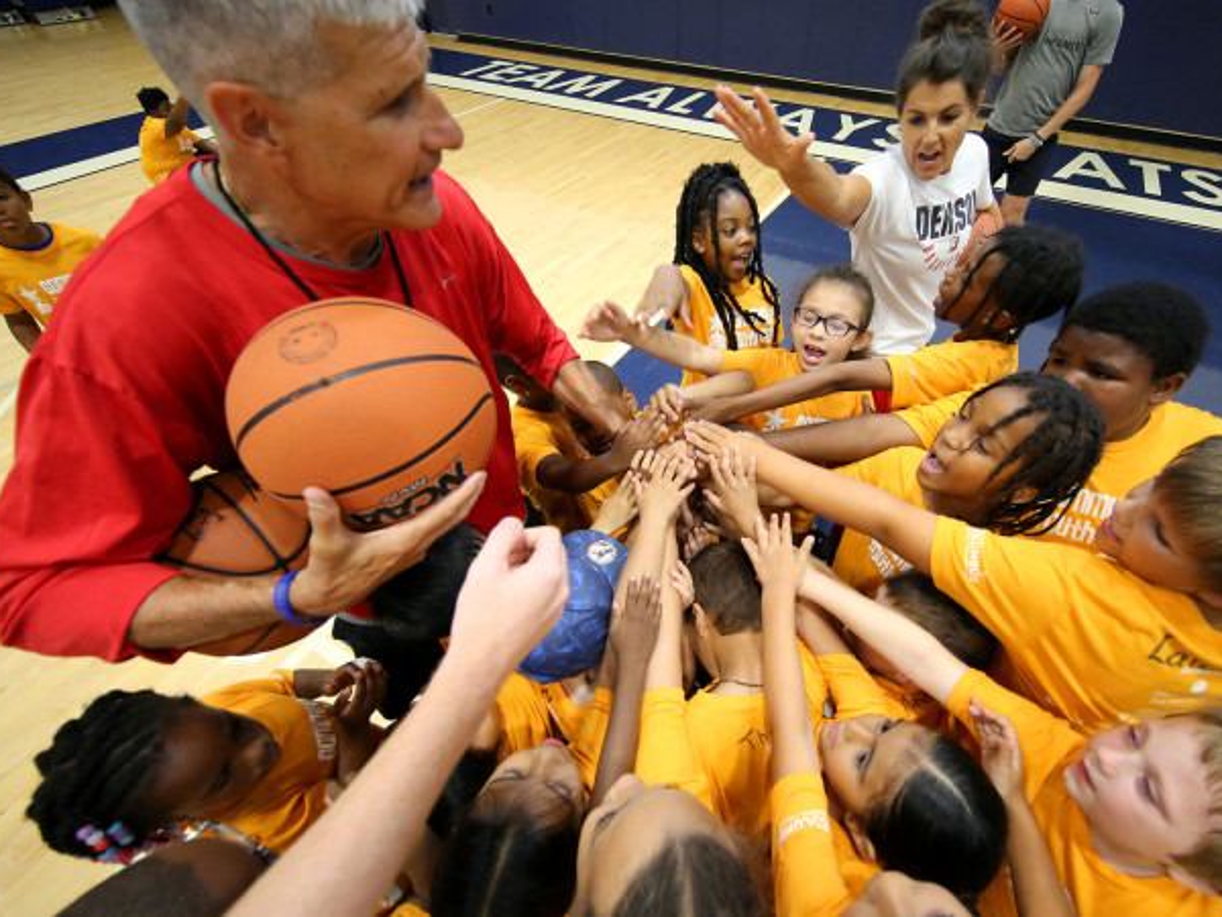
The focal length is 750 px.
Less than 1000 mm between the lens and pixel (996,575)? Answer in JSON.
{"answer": true}

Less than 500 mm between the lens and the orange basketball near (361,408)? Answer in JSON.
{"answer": false}

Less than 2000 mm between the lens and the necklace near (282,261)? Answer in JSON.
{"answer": true}

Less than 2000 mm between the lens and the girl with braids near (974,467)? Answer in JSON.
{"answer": true}

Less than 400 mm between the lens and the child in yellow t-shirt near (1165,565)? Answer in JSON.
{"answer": false}

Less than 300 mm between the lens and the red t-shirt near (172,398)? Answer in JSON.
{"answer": false}

